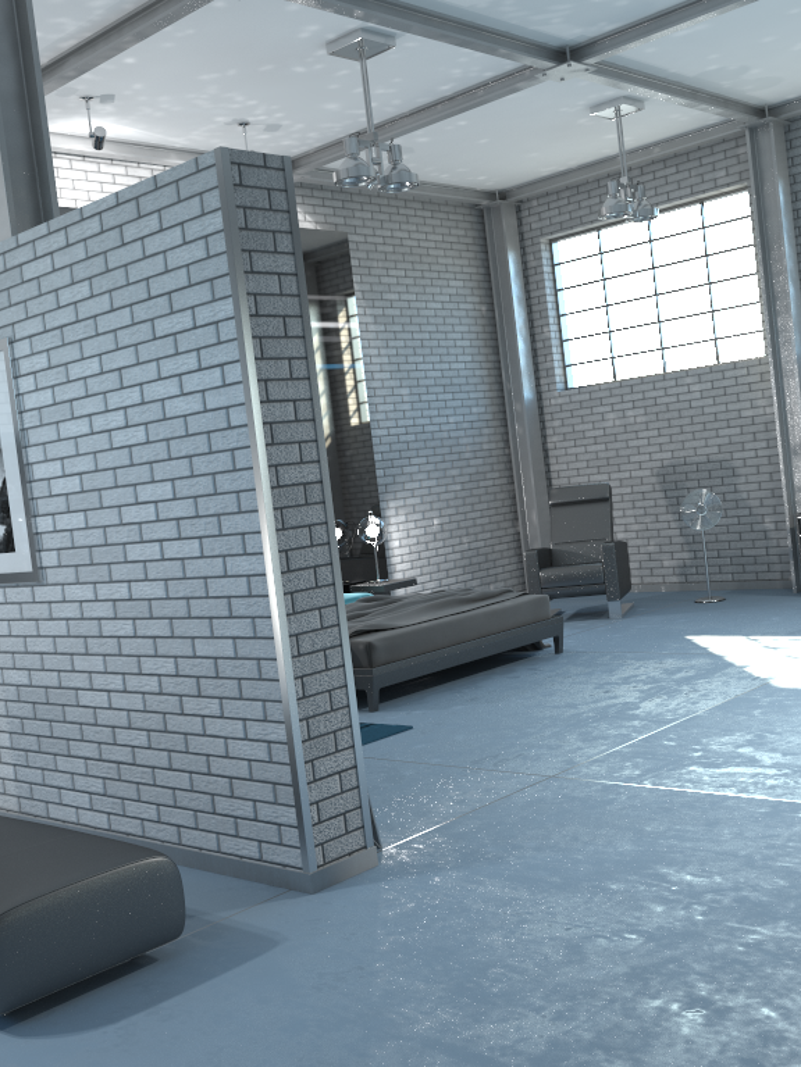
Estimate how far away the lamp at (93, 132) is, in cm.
793.8
